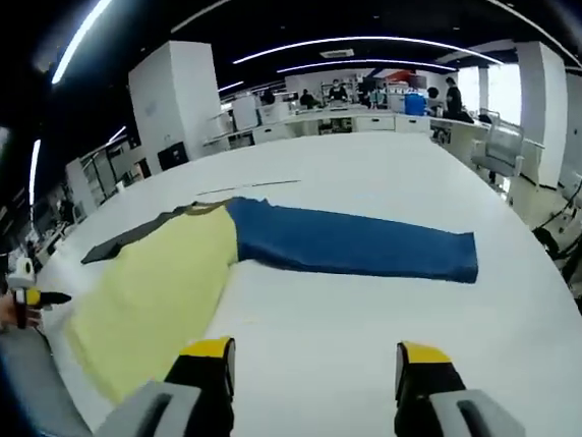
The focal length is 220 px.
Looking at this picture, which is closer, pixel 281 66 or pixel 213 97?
pixel 213 97

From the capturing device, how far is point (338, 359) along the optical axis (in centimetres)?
13.7

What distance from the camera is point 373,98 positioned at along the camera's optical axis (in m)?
4.483

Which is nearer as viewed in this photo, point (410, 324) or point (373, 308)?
point (410, 324)

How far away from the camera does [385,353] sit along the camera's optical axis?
13.0 centimetres

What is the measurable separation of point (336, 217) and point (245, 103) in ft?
7.654

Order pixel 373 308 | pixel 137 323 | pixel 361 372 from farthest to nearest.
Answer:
pixel 137 323 → pixel 373 308 → pixel 361 372

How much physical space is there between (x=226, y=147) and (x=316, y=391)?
3335 millimetres

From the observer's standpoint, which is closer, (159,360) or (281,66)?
(159,360)

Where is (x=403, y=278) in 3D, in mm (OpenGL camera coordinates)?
(114, -60, -191)

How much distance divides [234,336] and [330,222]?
19.7 centimetres

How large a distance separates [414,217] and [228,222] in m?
0.299

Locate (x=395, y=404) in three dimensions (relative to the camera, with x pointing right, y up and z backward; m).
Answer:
(0.068, -0.126, -0.091)

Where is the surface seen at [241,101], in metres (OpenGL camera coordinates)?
(-0.582, 1.337, -2.141)

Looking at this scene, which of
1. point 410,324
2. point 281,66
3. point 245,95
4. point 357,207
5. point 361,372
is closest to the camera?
point 361,372

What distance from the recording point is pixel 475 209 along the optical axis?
0.261m

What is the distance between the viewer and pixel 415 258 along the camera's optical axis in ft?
0.676

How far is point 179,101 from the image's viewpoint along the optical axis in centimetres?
217.2

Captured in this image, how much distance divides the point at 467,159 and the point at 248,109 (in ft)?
9.092

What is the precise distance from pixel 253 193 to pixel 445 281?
403 mm

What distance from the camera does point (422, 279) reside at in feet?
0.597

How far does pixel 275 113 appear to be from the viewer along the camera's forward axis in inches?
85.27

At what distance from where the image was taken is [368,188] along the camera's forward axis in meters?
0.380
